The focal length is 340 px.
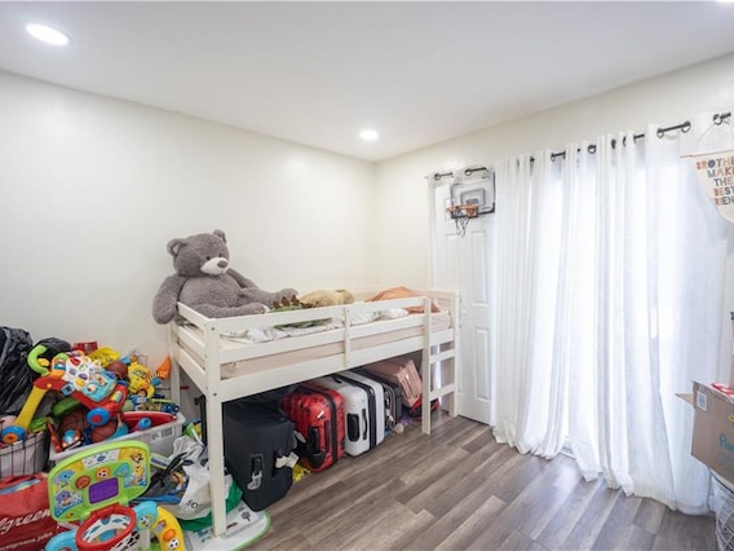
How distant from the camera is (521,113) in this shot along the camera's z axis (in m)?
2.40

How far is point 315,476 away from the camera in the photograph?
210 cm

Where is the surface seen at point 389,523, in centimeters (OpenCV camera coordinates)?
(11, 123, 170)

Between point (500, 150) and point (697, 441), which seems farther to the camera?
point (500, 150)

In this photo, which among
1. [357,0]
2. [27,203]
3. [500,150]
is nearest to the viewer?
[357,0]

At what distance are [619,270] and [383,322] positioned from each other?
144 cm

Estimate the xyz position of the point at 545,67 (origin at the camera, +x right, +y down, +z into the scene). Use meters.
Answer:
(0.96, -1.11, 1.83)

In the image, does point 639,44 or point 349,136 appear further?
point 349,136

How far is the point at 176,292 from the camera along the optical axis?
2263 mm

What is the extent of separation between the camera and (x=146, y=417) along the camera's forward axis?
1.99 m

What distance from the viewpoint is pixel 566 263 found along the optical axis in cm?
215

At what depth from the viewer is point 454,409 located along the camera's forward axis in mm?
2847

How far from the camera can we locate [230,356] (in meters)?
1.63

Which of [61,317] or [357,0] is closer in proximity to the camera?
[357,0]

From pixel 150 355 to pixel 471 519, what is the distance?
2.19m

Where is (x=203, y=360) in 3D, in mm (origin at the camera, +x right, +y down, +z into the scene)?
(-791, 411, 1689)

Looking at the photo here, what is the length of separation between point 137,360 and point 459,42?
262 cm

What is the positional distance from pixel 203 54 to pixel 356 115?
3.33 feet

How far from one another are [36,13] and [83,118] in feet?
2.42

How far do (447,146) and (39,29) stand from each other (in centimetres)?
254

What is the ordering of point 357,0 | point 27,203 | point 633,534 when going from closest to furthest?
1. point 357,0
2. point 633,534
3. point 27,203

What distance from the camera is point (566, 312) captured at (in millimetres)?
2158

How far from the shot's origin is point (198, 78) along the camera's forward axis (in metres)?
1.94
